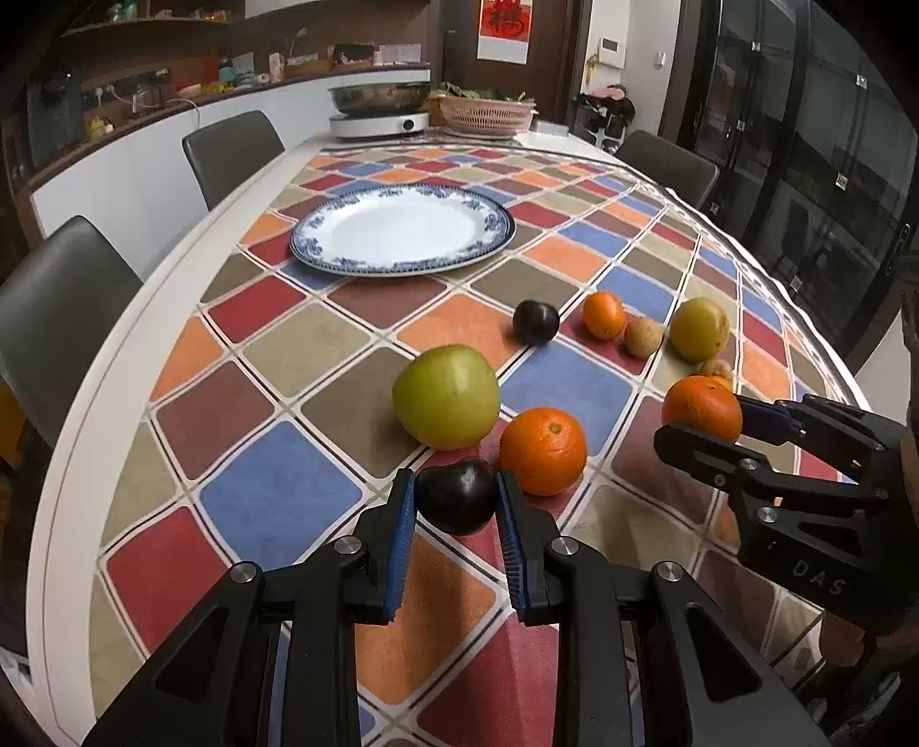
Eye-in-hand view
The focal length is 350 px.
Across, is the small dark plum @ 534,317 bigger than 0.01 m? Yes or no?
Yes
ok so the plate @ 406,229 and the smaller orange @ 604,315, which one is further away from the camera in this shot
plate
Estimate, in the real 3D scene, the distance from the small dark plum @ 534,317 to the smaller orange @ 604,315. Use metres. Leave out the unit.
0.051
